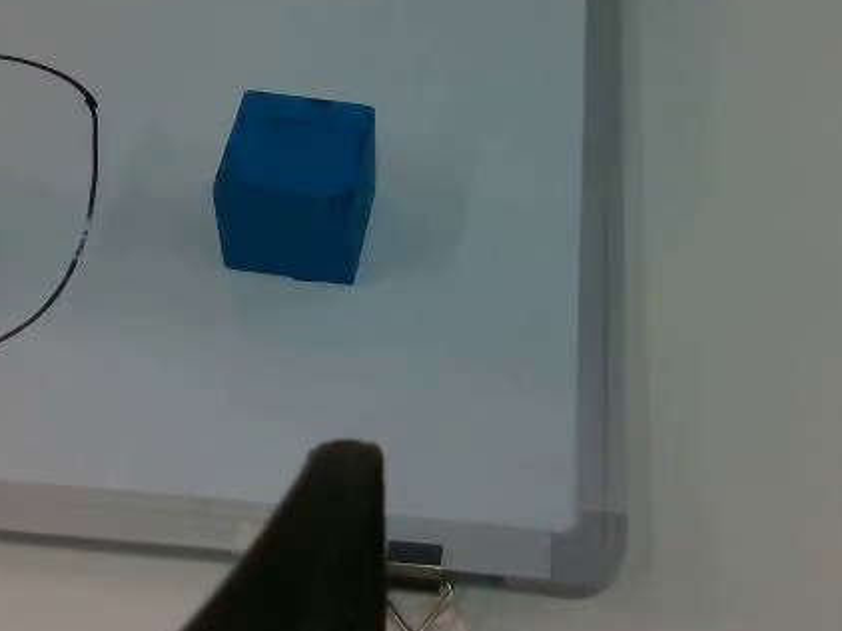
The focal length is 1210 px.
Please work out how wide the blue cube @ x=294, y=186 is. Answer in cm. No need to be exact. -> 6 centimetres or so.
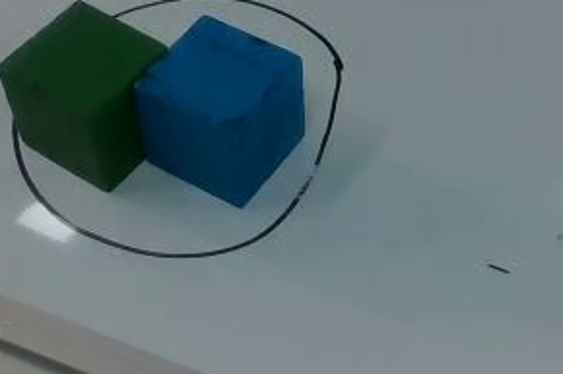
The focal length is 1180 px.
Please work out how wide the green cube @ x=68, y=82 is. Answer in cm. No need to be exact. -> 6 centimetres or so.
